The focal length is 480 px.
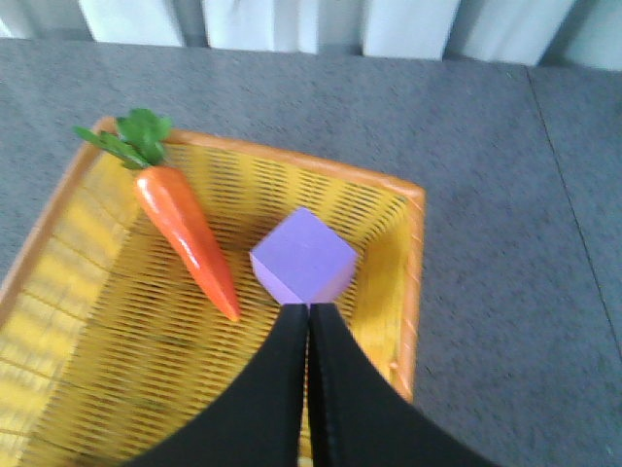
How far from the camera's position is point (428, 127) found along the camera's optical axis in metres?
0.53

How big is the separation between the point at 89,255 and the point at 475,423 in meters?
0.34

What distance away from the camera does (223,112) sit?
20.65 inches

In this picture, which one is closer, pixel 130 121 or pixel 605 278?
pixel 130 121

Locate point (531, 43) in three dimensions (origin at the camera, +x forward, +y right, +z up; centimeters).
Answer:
(56.4, 26.1, 20.9)

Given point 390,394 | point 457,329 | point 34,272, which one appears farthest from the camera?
point 457,329

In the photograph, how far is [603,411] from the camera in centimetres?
40.0

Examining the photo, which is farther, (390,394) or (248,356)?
(248,356)

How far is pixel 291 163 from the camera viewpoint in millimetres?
412

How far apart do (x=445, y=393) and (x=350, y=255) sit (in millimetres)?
143

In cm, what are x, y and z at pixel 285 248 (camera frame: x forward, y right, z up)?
(37.1, -1.8, -2.0)

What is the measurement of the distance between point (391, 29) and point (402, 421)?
0.54 meters

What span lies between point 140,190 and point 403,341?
23.8cm

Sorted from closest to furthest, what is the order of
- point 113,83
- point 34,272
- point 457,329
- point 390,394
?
1. point 390,394
2. point 34,272
3. point 457,329
4. point 113,83

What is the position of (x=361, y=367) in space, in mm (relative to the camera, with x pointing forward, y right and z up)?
(83, 9, -25)

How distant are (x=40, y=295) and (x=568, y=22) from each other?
622 millimetres

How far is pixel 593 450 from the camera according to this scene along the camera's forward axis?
0.38 m

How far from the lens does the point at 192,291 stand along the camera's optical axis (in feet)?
1.36

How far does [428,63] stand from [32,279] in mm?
471

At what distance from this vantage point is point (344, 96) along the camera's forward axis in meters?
0.54

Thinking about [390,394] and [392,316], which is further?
[392,316]

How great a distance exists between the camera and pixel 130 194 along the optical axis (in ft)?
1.42

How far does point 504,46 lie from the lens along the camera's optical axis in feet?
1.86
